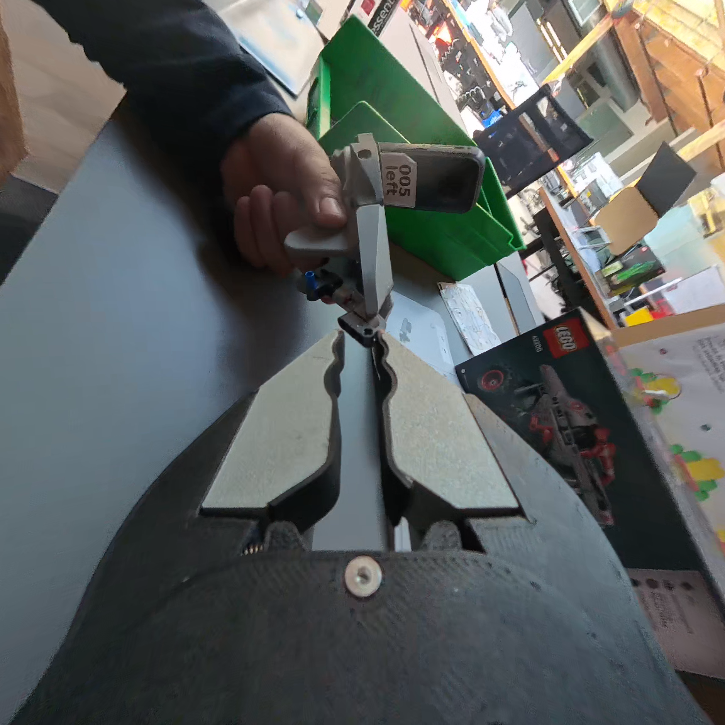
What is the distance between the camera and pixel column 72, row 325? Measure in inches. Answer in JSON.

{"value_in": 6}

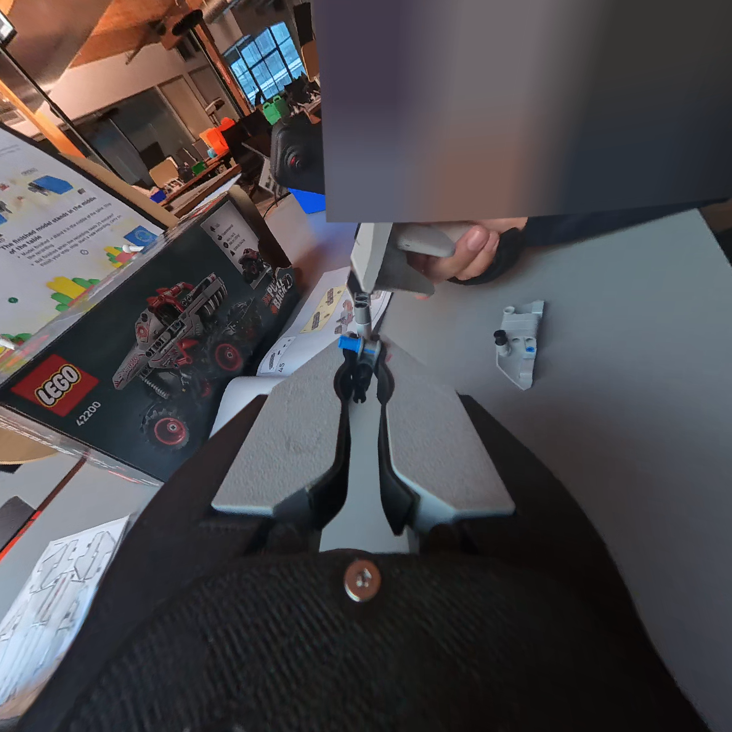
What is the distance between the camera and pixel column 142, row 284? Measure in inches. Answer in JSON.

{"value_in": 10}

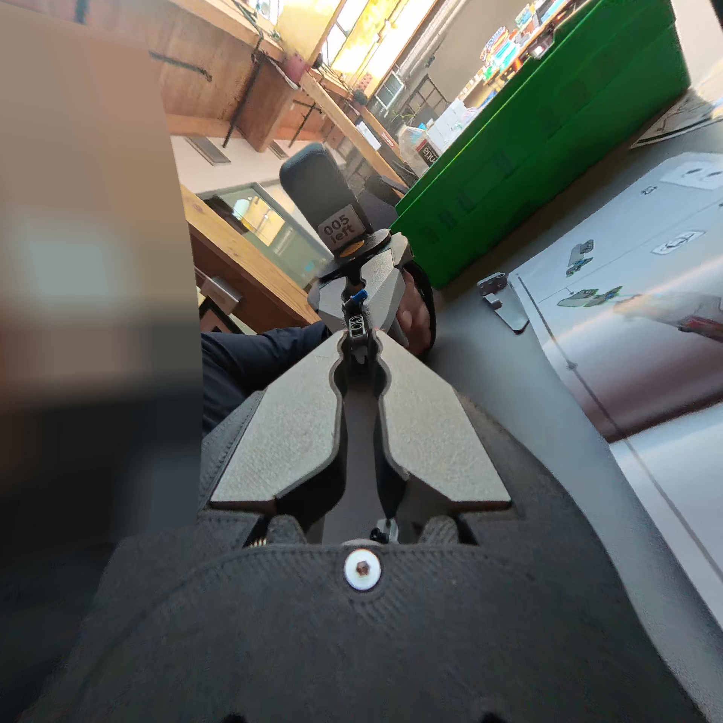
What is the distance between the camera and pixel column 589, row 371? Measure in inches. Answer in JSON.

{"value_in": 5}

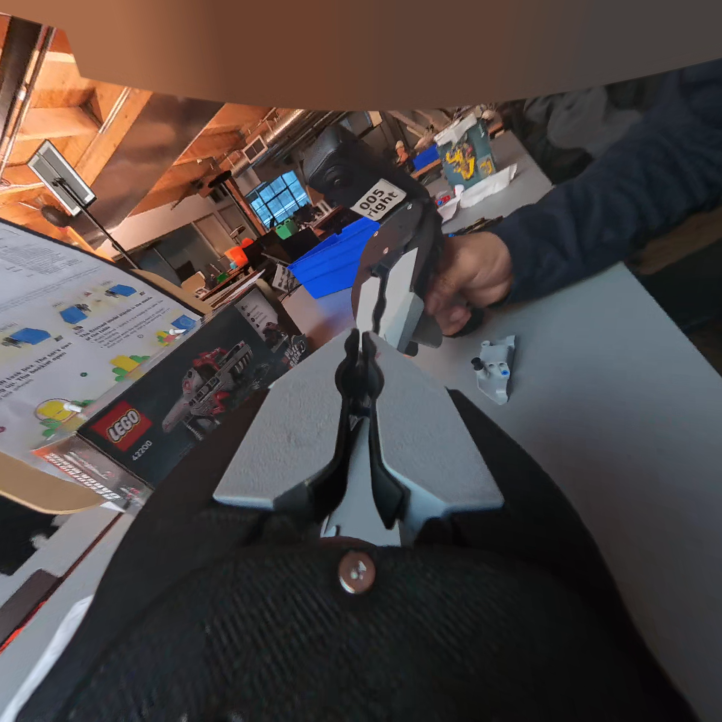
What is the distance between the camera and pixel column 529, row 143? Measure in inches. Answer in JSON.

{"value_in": 43}

